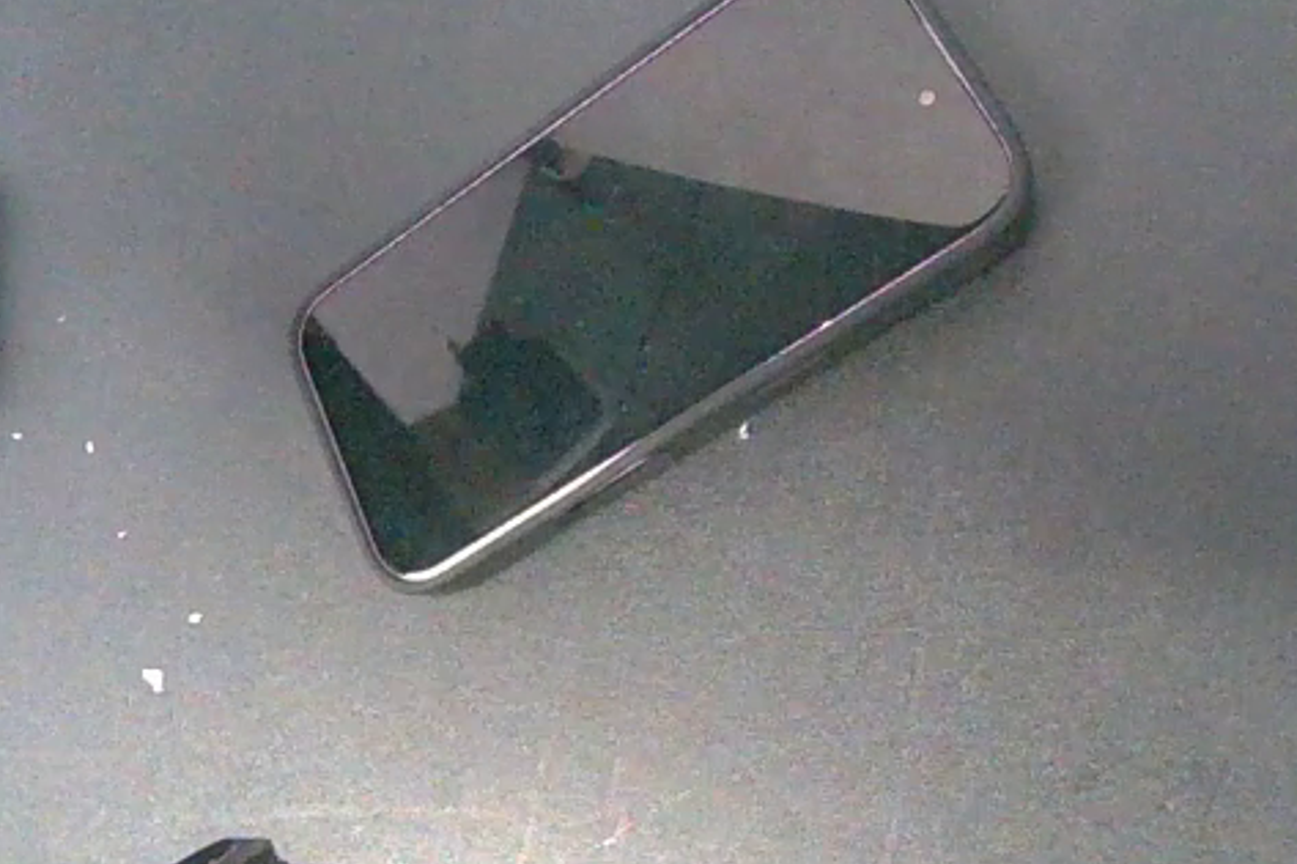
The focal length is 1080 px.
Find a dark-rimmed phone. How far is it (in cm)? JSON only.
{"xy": [799, 165], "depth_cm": 20.6}
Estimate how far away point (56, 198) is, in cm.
27.7
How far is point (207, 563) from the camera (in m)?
0.247
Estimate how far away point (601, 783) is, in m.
0.209
